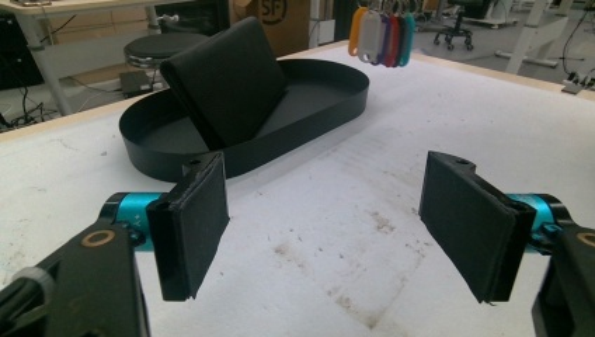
Need to know the nearer one: the spot at (375, 309) or the spot at (38, 44). Of the spot at (38, 44) and the spot at (375, 309), the one nearer the lens is the spot at (375, 309).
Need to know the nearer one: the spot at (508, 271) or the spot at (396, 173). Of the spot at (396, 173) and the spot at (508, 271), the one nearer the lens is the spot at (508, 271).
Need to know the nearer one: the spot at (504, 128) or the spot at (522, 45). Of the spot at (522, 45) and the spot at (504, 128), the one nearer the lens is the spot at (504, 128).
How far does the camera sit from the spot at (251, 132)? Roughly is fine. The z-distance from the camera to the spot at (251, 132) is 307mm.
How distant is the spot at (375, 309) from the spot at (522, 45)? Roughly is fine. The distance of the spot at (522, 45) from the spot at (375, 309) is about 2653mm.
Tell me how far it is between the spot at (396, 173) and the spot at (251, 132). Roughly is fine. A string stretched from the spot at (396, 173) to the spot at (251, 132) would measure 144mm.
Tell me the distance between the spot at (508, 271) and the spot at (504, 128). Roughly is fine. Measured point to point, the spot at (508, 271) and the spot at (504, 128) are 332mm apart.
